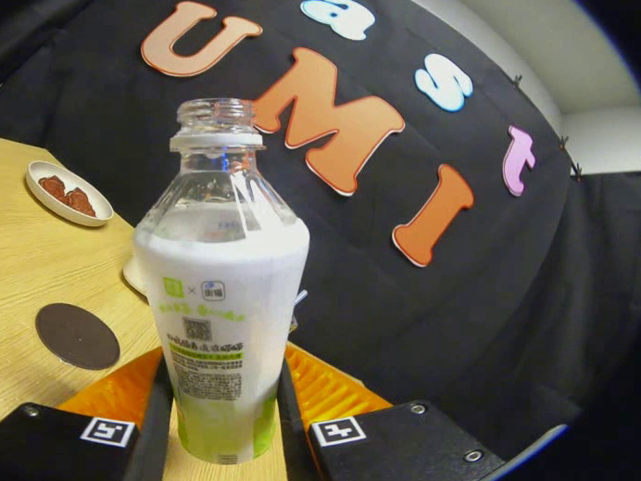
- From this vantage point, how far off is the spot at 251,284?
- 3.1 inches.
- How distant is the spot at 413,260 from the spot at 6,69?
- 54.0 inches.
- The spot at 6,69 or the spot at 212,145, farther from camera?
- The spot at 6,69.
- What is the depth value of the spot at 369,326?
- 28.6 inches.
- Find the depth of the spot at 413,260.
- 28.8 inches.
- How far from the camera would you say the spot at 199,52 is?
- 22.9 inches.
